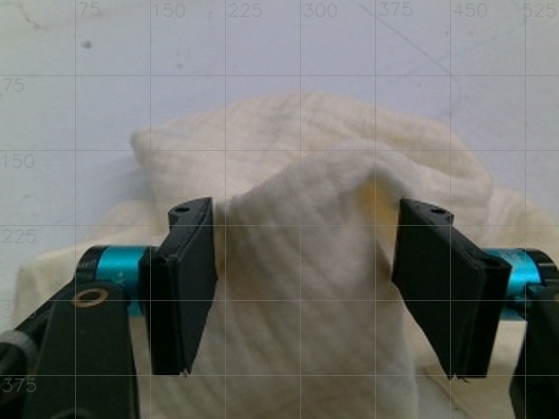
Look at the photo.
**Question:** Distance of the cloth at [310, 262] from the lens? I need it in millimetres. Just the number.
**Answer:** 108

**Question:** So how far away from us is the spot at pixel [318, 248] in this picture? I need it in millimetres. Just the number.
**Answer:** 109

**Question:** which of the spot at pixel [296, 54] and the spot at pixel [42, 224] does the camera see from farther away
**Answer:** spot at pixel [296, 54]

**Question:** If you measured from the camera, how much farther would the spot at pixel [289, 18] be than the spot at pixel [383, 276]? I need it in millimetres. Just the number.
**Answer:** 156

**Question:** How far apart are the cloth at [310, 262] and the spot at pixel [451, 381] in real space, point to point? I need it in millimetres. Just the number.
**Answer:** 69

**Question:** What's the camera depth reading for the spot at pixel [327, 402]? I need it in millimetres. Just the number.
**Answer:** 107

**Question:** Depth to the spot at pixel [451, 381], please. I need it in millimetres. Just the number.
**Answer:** 129

